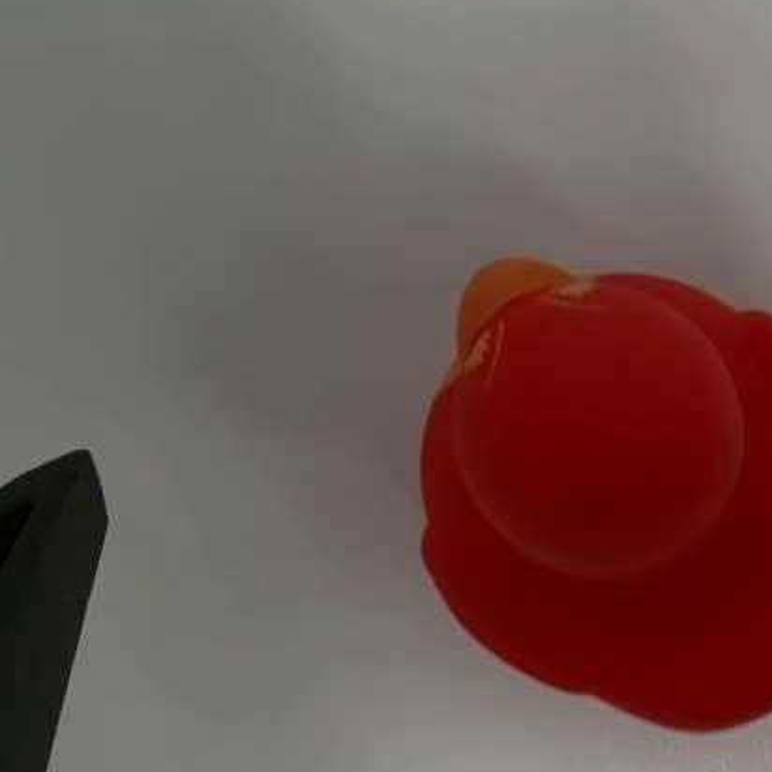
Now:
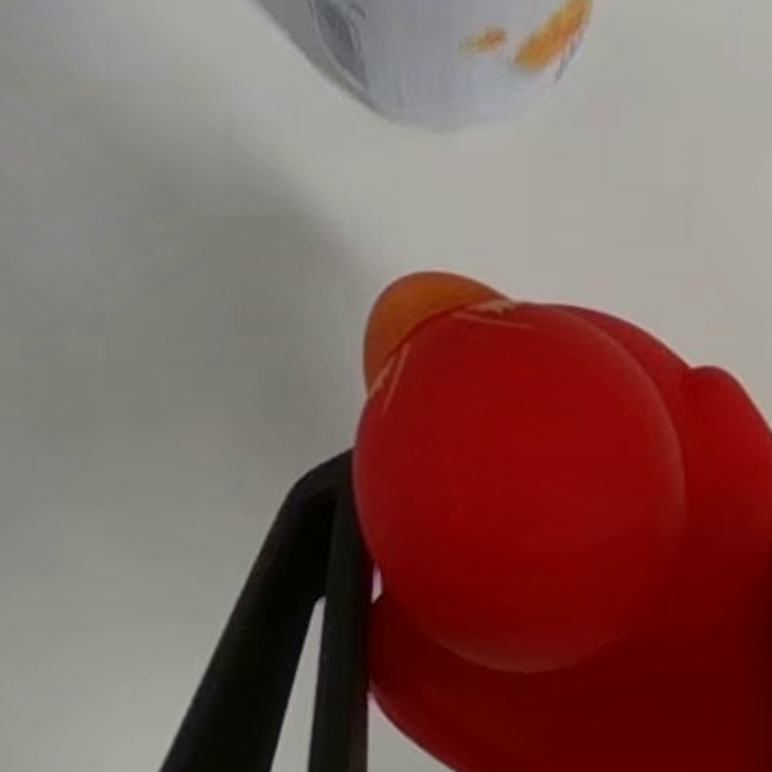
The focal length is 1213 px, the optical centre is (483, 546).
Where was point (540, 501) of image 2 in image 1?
moved
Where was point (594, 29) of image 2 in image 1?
out of view
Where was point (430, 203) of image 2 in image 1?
out of view
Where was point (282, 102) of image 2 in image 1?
out of view
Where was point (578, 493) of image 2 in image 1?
moved
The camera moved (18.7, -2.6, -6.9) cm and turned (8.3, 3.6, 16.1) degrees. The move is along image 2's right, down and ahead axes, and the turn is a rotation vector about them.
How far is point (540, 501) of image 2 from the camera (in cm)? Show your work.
In image 1: it moved, so can't triangulate
Depth ≈ 9.3 cm
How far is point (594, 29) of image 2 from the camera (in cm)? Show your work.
In image 1: out of view, so can't triangulate
Depth ≈ 23.2 cm
